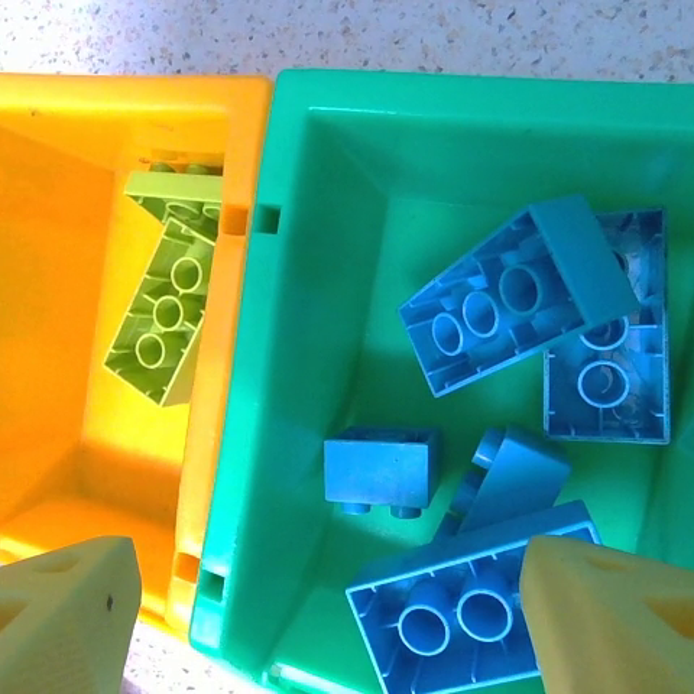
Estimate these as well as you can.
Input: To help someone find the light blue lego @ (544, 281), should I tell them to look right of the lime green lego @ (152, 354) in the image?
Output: Yes
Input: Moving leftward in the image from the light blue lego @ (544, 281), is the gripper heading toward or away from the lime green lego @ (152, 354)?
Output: Toward
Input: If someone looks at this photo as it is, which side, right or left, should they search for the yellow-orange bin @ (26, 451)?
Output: Left
